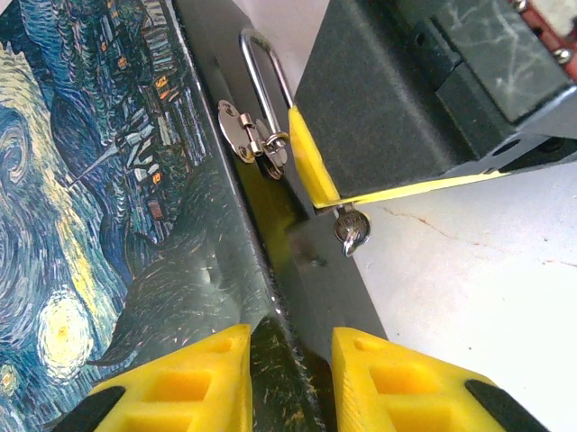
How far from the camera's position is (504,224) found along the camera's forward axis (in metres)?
0.139

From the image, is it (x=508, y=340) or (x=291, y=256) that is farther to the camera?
(x=508, y=340)

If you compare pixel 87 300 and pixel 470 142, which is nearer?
pixel 470 142

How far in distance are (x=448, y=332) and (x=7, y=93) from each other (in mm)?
209

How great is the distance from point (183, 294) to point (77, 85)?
8.6 centimetres

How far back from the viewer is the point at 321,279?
0.368 ft

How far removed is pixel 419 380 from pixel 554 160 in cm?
6.5

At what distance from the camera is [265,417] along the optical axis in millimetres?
86

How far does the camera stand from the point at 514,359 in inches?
5.30

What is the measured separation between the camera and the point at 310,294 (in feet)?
0.330

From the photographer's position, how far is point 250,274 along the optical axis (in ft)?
0.295

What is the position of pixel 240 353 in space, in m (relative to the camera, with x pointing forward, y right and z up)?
(0.077, -0.011, -0.030)

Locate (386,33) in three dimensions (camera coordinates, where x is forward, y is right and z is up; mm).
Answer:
(75, 21, 39)

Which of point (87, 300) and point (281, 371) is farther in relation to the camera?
point (87, 300)

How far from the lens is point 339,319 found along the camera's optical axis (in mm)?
111

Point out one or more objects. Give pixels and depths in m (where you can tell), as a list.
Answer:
- shackle (262, 90)
- starry-night tin (90, 180): 0.121 m

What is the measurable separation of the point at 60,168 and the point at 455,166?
131 millimetres

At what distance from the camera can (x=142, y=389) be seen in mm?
64
